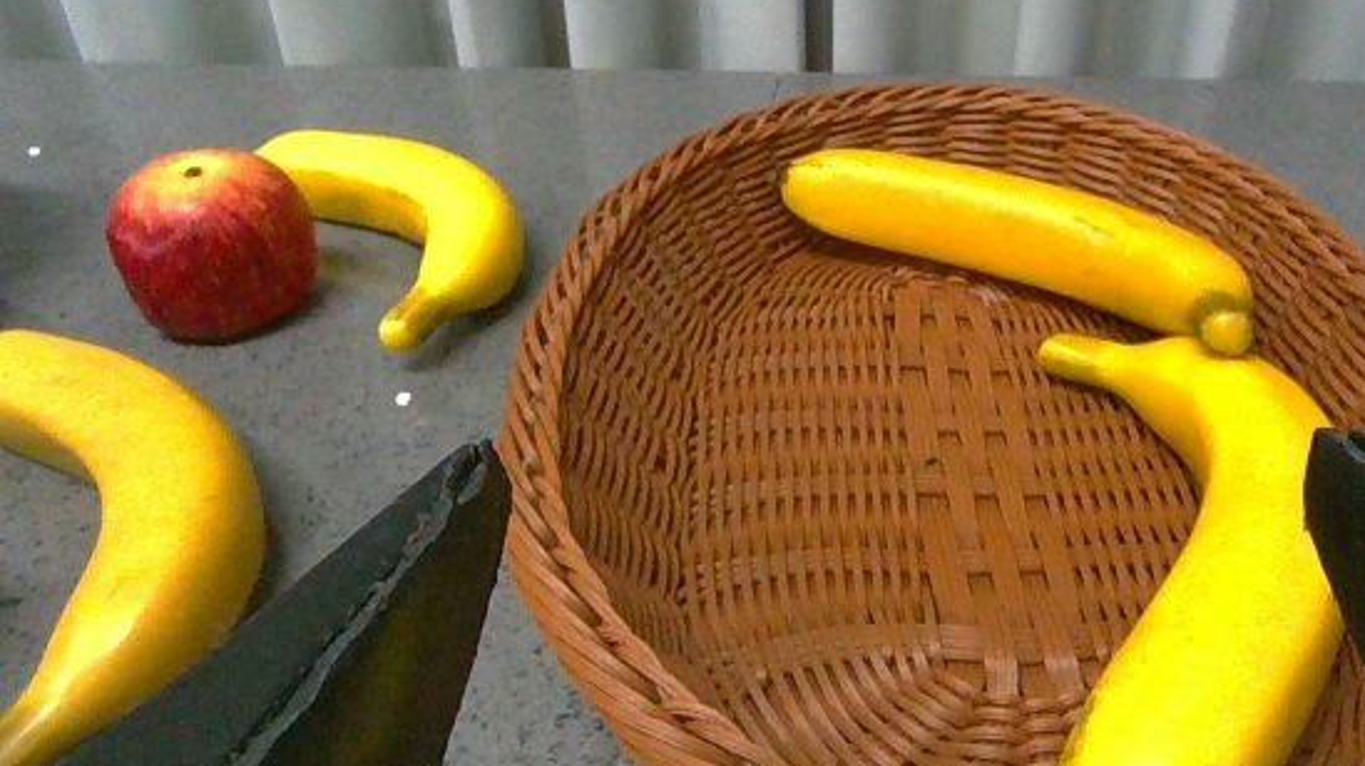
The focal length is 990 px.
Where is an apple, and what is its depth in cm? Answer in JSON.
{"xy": [207, 227], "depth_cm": 36.2}
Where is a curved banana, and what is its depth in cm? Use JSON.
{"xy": [180, 550], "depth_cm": 24.8}
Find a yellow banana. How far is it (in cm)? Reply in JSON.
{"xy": [1080, 244], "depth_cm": 35.4}
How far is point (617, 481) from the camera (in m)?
0.272
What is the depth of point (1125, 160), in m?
0.393
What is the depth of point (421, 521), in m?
0.083
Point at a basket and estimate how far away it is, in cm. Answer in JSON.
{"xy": [836, 555], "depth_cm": 27.7}
